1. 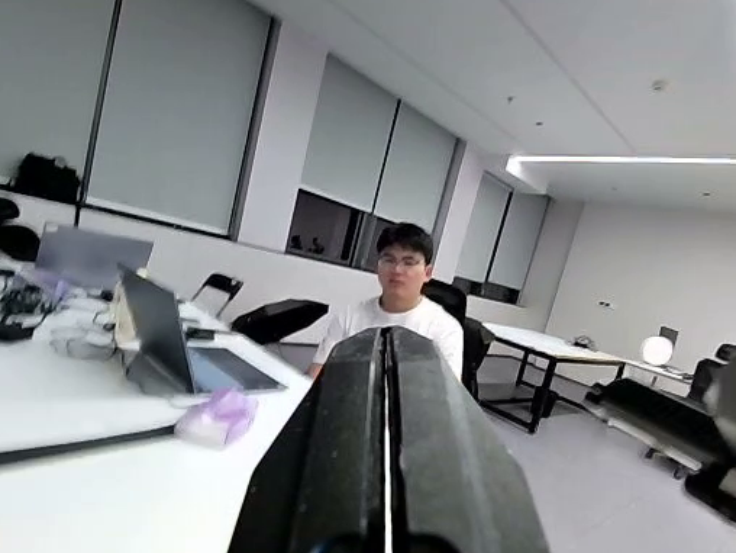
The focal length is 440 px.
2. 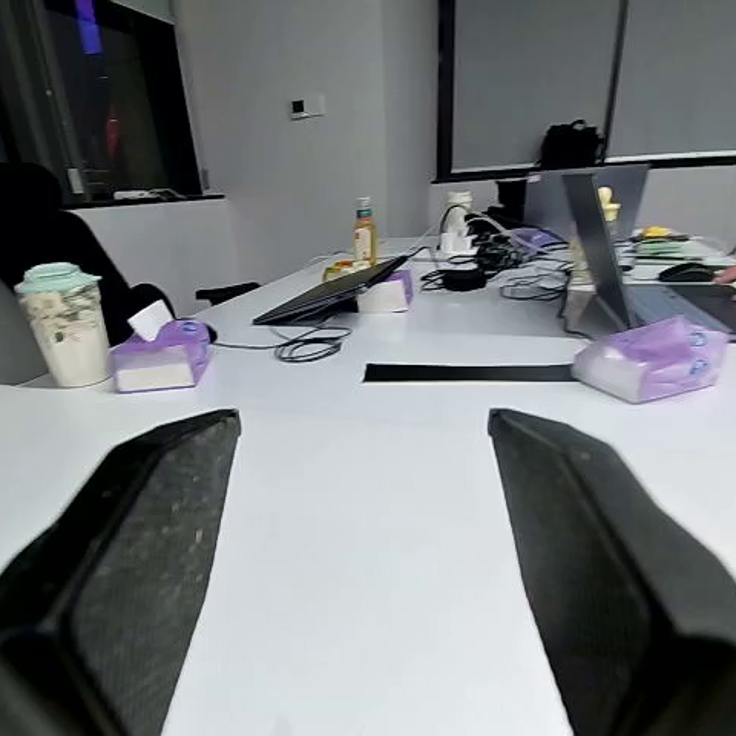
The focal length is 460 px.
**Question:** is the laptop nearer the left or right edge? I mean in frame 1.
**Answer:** Left

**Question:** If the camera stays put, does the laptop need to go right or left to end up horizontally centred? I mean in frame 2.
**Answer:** Left

